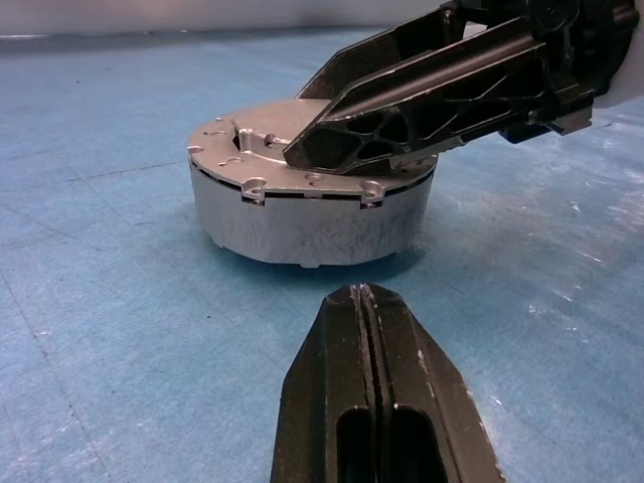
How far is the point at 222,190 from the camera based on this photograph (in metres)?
0.127

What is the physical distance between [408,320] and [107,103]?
0.305 m

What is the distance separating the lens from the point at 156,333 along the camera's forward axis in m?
0.117

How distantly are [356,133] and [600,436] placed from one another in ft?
0.346

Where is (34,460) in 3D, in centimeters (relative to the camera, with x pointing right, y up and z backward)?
(-6.3, -4.7, -8.6)

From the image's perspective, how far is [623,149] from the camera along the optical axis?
0.288 m

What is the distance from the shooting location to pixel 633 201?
220mm

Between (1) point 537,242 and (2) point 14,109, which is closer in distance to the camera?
(1) point 537,242

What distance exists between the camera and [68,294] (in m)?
0.127

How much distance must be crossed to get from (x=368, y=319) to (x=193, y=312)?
0.226 ft

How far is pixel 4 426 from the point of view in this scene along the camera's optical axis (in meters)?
0.091

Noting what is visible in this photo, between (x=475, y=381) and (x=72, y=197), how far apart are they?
0.181 meters

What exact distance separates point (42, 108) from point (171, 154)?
0.128 m

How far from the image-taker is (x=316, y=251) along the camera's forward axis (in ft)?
0.436

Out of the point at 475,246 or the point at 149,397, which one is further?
the point at 475,246

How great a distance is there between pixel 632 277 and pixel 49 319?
8.56 inches

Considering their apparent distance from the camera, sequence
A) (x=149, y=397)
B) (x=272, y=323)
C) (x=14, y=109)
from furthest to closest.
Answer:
(x=14, y=109) → (x=272, y=323) → (x=149, y=397)

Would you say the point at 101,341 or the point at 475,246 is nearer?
the point at 101,341

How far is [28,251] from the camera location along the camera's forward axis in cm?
14.3

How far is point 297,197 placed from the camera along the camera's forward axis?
122 millimetres

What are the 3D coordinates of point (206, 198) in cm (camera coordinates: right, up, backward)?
(-3.9, 1.6, -13.4)

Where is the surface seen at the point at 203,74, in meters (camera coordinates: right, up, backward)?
(-0.117, 0.170, -0.387)

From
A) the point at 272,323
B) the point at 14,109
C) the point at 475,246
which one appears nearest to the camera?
the point at 272,323
